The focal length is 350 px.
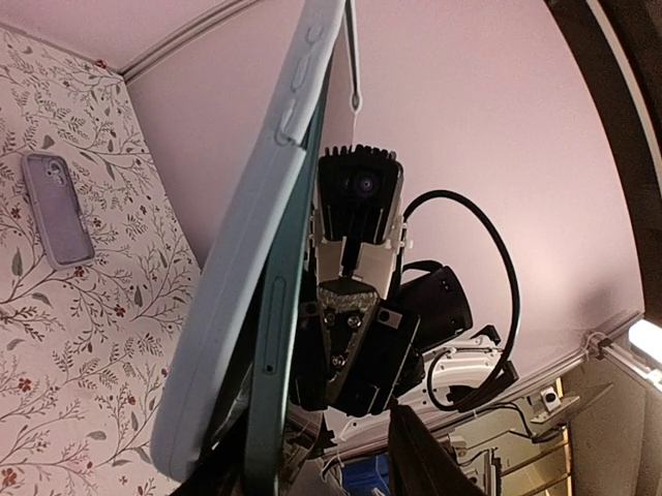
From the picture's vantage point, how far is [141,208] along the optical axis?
1.748ft

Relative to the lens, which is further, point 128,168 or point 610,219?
point 610,219

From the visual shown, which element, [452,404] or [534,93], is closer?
[452,404]

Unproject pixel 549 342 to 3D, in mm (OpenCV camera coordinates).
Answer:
(513, 231, 683)

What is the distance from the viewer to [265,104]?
25.35 inches

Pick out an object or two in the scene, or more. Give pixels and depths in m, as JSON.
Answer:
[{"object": "empty pale case", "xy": [59, 208], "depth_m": 0.342}]

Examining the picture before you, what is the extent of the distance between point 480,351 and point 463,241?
30.0 centimetres

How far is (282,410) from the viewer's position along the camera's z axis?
2.71 inches

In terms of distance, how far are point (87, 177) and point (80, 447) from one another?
0.357 metres

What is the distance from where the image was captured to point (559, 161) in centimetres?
62.6

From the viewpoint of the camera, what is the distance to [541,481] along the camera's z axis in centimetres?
373.5

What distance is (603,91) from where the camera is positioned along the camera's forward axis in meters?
1.755

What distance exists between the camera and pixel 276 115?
6.8 centimetres

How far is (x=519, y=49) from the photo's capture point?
59.6 centimetres

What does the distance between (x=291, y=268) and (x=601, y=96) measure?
109.29 inches

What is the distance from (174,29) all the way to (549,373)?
113.4 centimetres

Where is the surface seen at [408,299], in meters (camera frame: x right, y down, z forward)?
(0.060, 0.042, 0.258)

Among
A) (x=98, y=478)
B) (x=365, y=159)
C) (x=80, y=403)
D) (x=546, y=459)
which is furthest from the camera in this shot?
(x=546, y=459)
